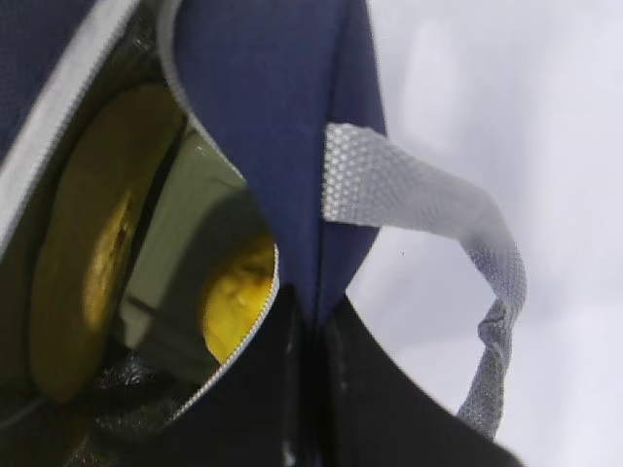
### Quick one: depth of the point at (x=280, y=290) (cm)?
11.1 cm

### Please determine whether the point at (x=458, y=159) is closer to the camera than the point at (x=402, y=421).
no

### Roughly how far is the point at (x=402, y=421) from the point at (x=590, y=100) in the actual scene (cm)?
32.5 cm

